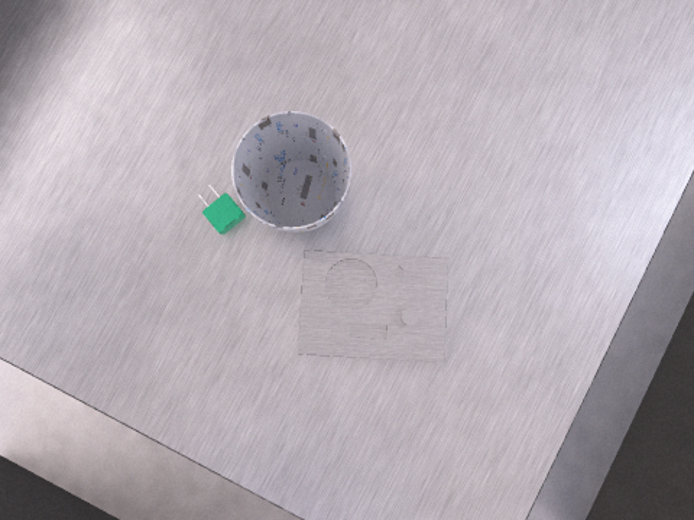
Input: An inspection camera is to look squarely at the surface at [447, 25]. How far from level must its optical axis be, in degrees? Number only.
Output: 90
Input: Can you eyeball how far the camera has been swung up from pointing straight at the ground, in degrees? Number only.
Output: 5
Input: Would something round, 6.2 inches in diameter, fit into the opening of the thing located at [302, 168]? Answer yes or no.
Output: No
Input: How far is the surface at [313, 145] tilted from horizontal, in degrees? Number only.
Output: 81
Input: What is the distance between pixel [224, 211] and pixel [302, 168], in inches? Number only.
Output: 3.2
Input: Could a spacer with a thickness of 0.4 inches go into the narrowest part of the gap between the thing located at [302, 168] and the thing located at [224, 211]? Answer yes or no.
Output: Yes
